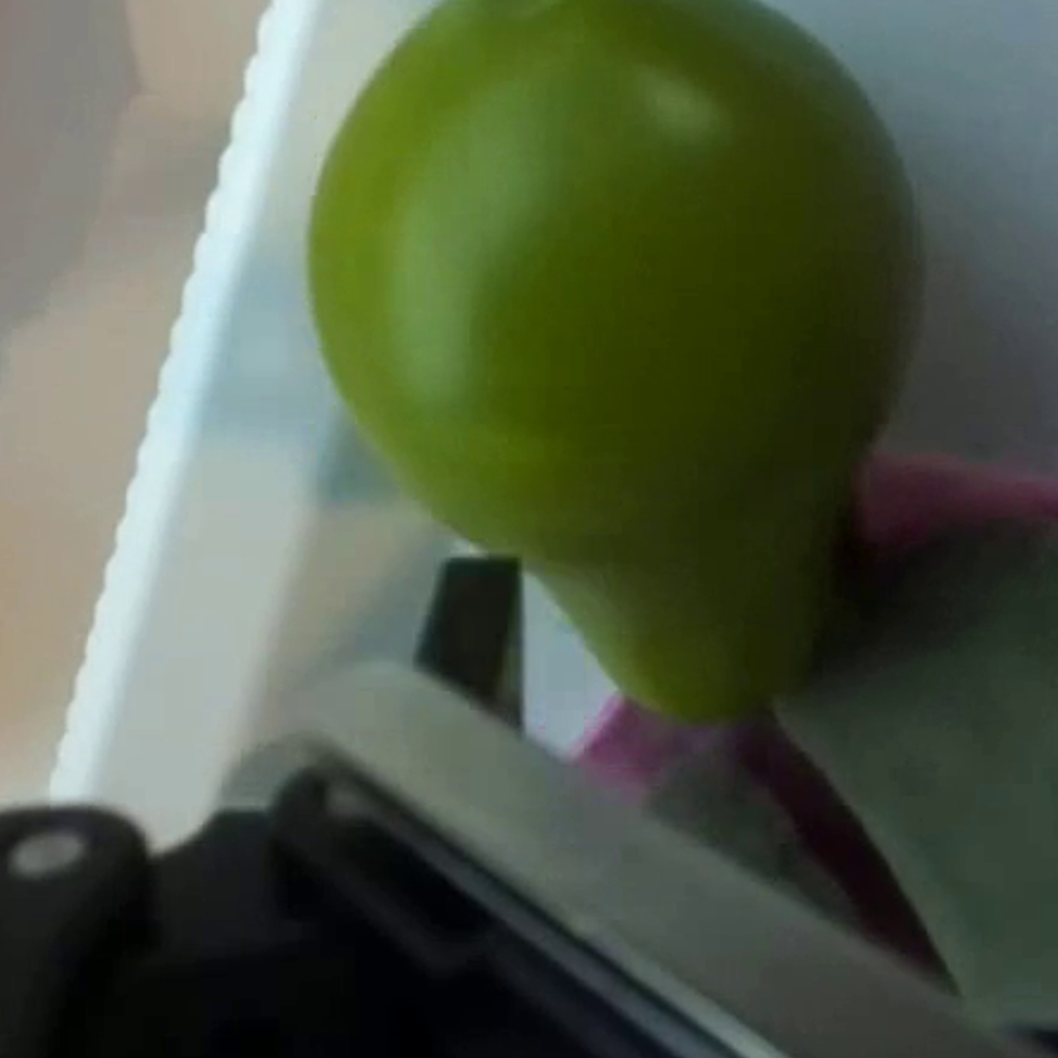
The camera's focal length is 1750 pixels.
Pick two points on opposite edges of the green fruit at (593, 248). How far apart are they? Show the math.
Actual size ≈ 6.9 cm
Edge pixels: (389, 58), (849, 487)
Apparent size = sqrt((849 - 389)^2 + (487 - 58)^2) = 629 px
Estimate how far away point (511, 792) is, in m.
0.11
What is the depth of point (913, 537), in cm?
23.7
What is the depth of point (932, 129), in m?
0.22
